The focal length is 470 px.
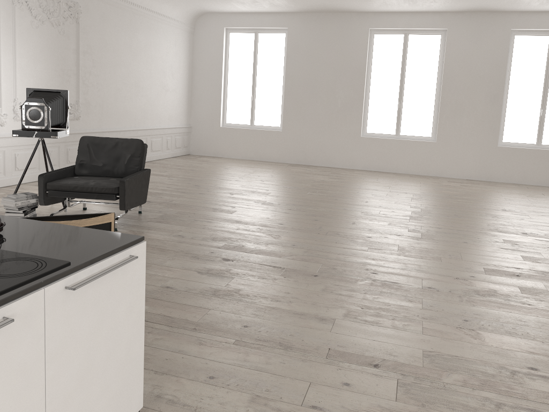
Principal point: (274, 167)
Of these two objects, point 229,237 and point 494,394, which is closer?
point 494,394

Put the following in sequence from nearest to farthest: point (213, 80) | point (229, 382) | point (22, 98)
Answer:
point (229, 382), point (22, 98), point (213, 80)

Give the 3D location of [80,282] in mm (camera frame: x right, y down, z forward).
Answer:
(-658, 387, 1606)

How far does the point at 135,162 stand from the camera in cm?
585

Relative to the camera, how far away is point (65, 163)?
855cm

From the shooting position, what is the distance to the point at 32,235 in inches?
76.3

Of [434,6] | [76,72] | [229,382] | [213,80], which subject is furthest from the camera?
[213,80]

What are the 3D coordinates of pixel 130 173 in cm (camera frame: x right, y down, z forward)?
(-177, 6, 582)

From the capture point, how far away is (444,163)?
37.1ft

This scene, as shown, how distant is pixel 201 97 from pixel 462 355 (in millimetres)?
10944

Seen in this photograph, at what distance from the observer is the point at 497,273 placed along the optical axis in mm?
4521

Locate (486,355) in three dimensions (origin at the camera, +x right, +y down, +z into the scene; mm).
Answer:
(1316, 1165, 2950)

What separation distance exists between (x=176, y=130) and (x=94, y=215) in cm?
968

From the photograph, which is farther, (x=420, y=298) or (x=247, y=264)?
(x=247, y=264)

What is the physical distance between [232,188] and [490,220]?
4120 millimetres

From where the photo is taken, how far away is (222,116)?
13.0m

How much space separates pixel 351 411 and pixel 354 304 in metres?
1.31

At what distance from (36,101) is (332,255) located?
3886mm

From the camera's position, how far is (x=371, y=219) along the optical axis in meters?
6.50

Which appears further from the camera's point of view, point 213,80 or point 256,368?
point 213,80

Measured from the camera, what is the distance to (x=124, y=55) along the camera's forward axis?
9950mm

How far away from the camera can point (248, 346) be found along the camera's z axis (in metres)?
2.90

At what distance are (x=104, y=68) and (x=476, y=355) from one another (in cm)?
851
